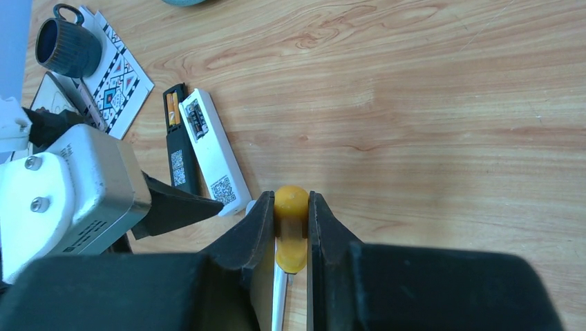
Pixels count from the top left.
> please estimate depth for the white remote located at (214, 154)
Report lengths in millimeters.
315
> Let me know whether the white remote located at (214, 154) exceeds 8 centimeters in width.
no
